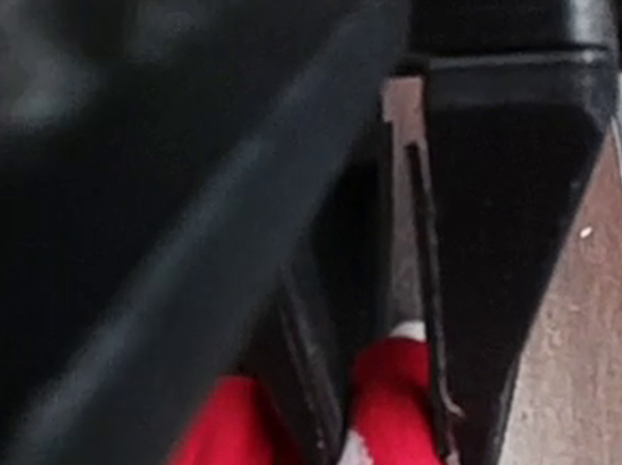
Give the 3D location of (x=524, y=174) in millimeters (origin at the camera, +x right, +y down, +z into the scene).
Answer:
(22, -6, 72)

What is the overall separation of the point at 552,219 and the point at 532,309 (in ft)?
0.043

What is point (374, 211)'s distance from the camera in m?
0.137

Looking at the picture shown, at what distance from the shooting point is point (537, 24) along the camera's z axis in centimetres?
6.5

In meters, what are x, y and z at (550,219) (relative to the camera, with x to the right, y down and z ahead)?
(0.025, -0.002, 0.074)

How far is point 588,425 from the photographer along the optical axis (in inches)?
5.67

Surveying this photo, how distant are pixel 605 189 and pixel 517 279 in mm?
123

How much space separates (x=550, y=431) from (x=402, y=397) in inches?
2.06

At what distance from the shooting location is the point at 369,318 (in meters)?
0.129

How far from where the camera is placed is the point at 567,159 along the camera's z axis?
0.069m

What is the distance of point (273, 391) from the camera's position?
0.104 m

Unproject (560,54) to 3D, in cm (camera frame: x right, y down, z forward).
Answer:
(2.4, -1.7, 6.6)

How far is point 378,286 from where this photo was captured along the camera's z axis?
134 millimetres

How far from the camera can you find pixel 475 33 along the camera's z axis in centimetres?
6.8

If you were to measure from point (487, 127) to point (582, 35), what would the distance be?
0.013 m

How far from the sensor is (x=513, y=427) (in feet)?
0.464
